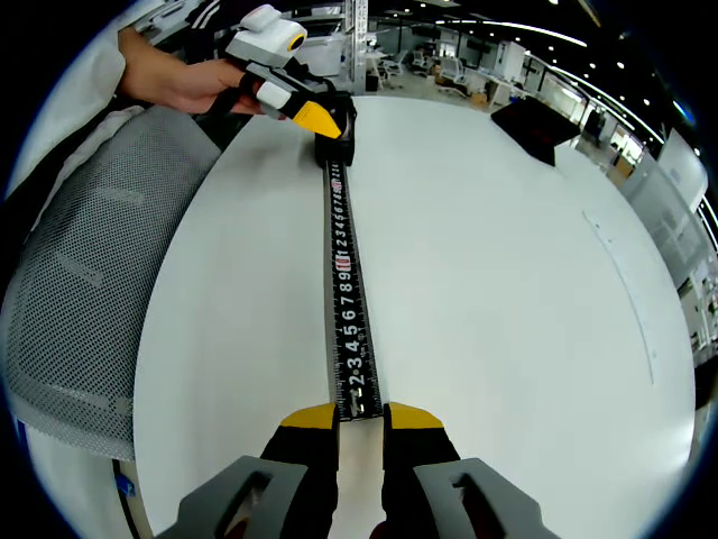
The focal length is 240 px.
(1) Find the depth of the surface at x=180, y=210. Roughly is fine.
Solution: 23cm.
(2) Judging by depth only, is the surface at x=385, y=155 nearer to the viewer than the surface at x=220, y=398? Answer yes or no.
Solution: No.
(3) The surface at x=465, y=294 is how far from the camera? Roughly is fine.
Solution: 17cm.
